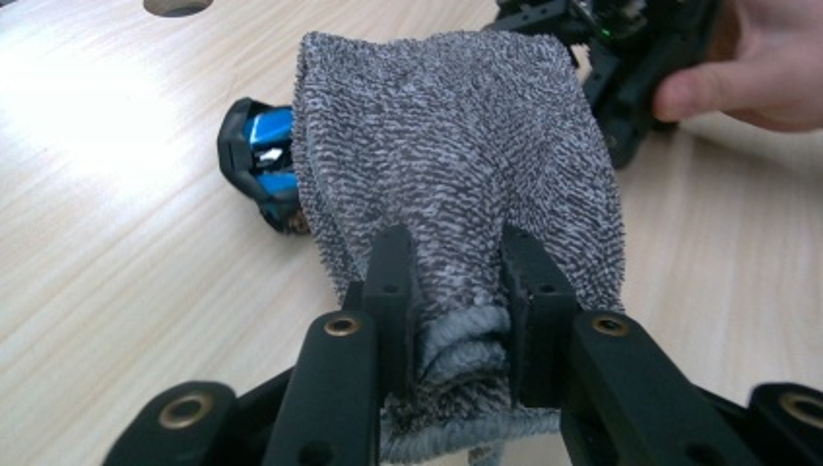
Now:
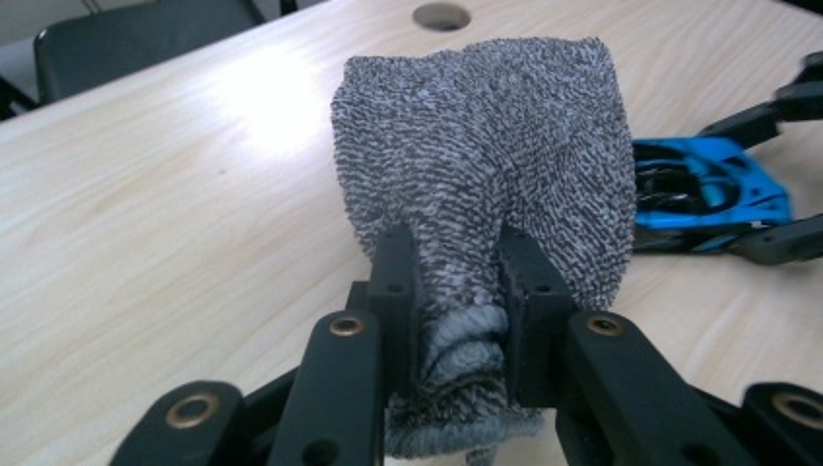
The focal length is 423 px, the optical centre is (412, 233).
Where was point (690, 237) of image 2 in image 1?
hidden
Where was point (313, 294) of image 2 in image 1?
[1, 349]
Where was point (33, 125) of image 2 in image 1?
out of view
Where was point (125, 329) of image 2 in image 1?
out of view
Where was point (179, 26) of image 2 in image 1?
out of view
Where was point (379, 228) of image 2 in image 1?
moved
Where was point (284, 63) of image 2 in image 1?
out of view
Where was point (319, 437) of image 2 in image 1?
on the gripper
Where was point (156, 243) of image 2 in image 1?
out of view
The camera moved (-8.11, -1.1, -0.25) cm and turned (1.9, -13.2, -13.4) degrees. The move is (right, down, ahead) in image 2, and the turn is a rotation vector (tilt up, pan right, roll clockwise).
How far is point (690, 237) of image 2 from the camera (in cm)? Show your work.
Same point in image 1: hidden, so can't triangulate
Estimated depth ≈ 20.6 cm
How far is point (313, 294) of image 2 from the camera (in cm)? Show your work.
Same point in image 1: (1, 349)
Lens distortion: small
Without the rotation = (1, 349) rotated by (-1.9, 13.2, 13.4) degrees = (143, 271)
Shift in x = 143 − 313 = -170 px
Pixels from centre = 143 − 412 = -269 px
Depth = (focal length × move right − pixels from centre × move ahead) / shift = (423 × (-8.11) − (-269) × (-0.25)) / (-170) = (-3430.53 − 67.25) / (-170) = -3497.78 / (-170) = 20.6 cm
